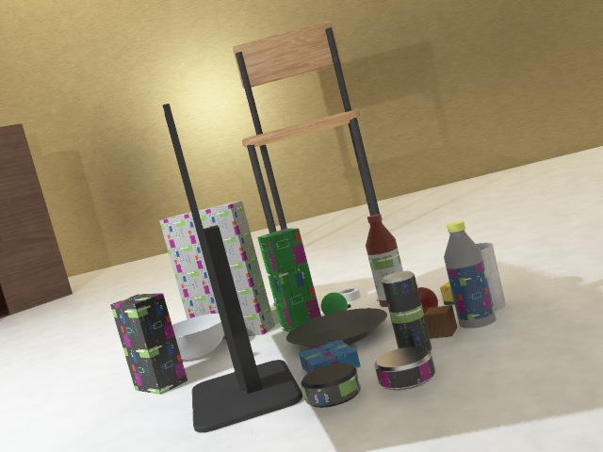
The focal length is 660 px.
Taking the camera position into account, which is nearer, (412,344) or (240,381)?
(240,381)

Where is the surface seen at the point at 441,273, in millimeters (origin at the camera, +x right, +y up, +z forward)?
(334, -114, 1566)

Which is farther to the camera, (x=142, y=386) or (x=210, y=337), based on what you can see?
(x=210, y=337)

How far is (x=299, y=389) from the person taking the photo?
3.313 ft

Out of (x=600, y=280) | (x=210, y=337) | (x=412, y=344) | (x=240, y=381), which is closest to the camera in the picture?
(x=240, y=381)

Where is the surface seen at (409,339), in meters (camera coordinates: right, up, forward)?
(0.170, -0.179, 1.035)

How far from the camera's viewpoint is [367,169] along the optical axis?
234.1 cm

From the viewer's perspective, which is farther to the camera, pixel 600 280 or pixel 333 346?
pixel 600 280

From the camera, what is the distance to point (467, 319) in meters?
1.120

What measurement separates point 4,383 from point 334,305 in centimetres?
83.8

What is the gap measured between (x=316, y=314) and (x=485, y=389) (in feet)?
1.853

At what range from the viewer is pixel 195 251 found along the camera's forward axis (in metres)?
1.452

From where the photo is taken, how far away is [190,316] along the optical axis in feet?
4.904

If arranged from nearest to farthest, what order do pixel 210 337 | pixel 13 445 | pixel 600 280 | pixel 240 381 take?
pixel 240 381 → pixel 13 445 → pixel 600 280 → pixel 210 337

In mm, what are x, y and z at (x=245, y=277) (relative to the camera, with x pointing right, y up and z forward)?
(-121, -111, 1412)

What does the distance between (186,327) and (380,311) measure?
1.496 feet

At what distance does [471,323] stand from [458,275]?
0.086m

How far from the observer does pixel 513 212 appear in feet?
7.081

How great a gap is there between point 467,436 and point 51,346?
57.54 inches

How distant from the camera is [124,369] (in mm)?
1426

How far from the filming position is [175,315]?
6.127 ft

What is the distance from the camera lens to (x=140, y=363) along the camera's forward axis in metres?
1.211

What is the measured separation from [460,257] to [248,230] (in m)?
0.512
